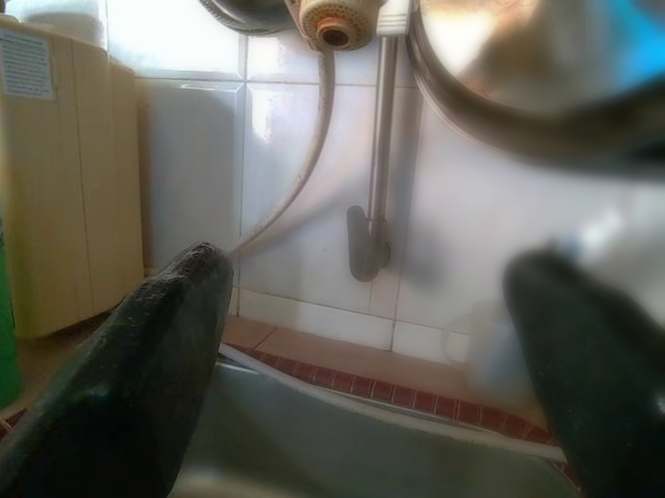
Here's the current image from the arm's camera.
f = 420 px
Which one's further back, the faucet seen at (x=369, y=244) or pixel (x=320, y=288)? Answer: pixel (x=320, y=288)
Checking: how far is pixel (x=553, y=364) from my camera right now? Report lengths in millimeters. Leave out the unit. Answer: 81
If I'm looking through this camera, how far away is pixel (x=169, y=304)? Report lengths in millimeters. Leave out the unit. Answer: 69
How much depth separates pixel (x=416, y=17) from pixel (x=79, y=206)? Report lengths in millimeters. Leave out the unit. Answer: 63
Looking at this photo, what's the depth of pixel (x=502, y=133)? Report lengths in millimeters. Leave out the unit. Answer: 338
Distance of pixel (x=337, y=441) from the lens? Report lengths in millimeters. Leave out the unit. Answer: 390
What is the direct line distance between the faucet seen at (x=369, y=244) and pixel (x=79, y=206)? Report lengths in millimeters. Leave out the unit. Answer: 276
